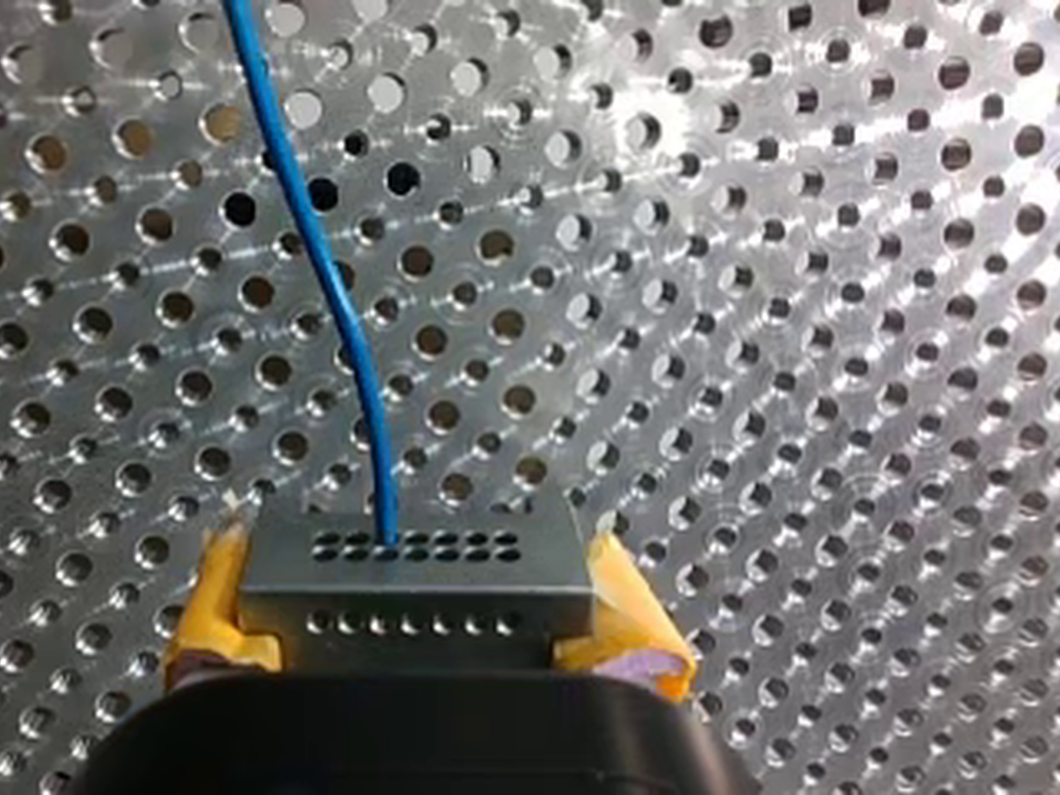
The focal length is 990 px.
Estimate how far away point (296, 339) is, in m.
0.248
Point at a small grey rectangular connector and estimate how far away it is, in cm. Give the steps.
Position in the image: (462, 597)
Edges: (243, 586), (587, 586)
Apparent size = 587 - 243 = 344 px
True size ≈ 4.2 cm
Distance = focal length × true size / apparent size = 990 × 4.2 / 344 = 12.1 cm
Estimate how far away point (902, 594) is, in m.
0.288
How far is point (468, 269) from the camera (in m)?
0.248
